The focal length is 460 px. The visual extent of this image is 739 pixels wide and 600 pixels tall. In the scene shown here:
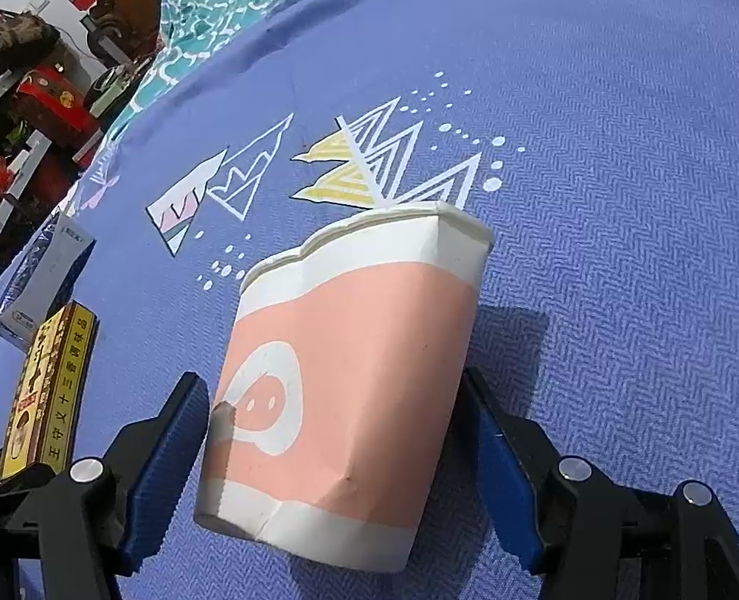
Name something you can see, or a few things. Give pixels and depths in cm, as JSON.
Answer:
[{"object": "crumpled pink-and-white paper cup", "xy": [344, 389], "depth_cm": 9.5}]

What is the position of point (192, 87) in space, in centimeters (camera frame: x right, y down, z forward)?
(-21.2, -25.8, 48.0)

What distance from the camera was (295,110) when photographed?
30.4 centimetres

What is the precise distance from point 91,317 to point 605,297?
29.8cm

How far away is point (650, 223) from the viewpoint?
0.12 metres

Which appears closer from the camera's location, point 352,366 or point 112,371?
point 352,366

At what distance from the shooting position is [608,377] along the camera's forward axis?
11.0 cm

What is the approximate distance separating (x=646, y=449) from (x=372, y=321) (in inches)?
3.03

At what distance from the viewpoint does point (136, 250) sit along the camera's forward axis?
30.9 centimetres

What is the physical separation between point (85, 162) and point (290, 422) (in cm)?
225.3

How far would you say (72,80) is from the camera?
178.6cm

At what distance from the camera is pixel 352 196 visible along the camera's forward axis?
0.21 m

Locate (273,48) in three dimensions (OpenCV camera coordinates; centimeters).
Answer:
(-9.8, -26.8, 42.6)

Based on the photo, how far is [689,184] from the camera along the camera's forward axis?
0.12m

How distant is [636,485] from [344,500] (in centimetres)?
7.1

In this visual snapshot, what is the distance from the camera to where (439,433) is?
0.10 meters

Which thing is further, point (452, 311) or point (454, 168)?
point (454, 168)

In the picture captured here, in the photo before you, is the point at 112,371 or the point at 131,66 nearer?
the point at 112,371
